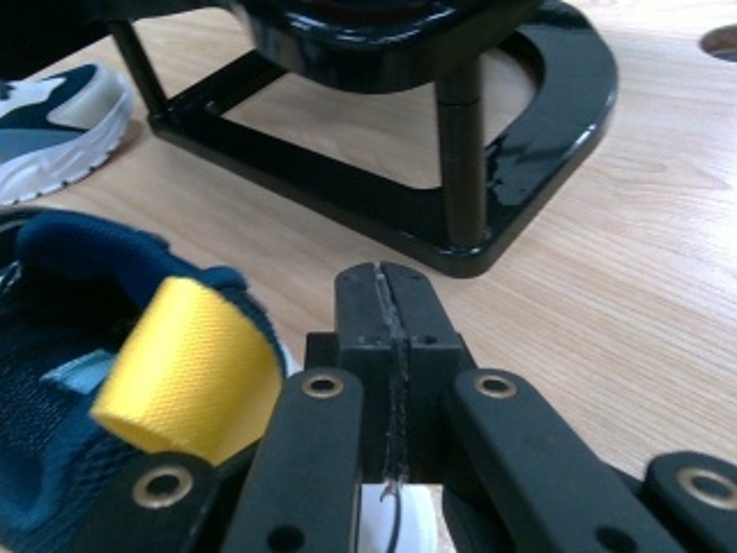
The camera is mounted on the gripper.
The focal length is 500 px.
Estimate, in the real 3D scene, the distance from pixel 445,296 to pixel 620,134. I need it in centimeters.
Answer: Straight line: 13.4 centimeters.
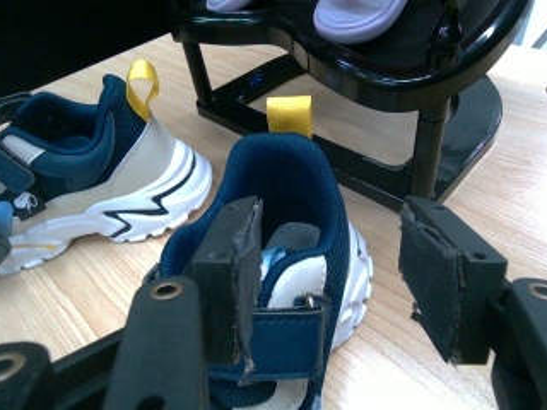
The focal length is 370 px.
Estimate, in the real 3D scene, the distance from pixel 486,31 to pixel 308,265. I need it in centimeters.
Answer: Straight line: 15.4 centimeters.
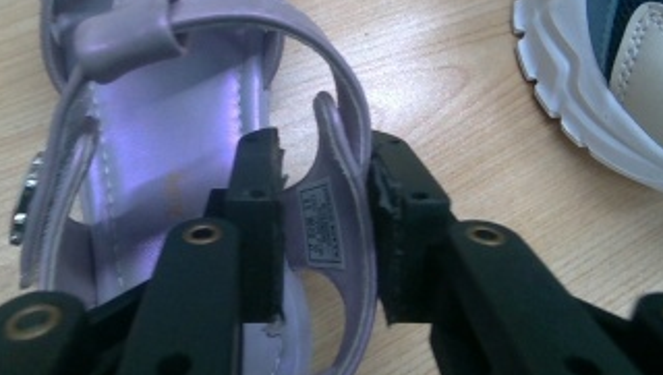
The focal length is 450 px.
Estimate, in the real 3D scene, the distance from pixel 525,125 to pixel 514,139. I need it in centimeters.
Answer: Straight line: 0.7 centimeters.
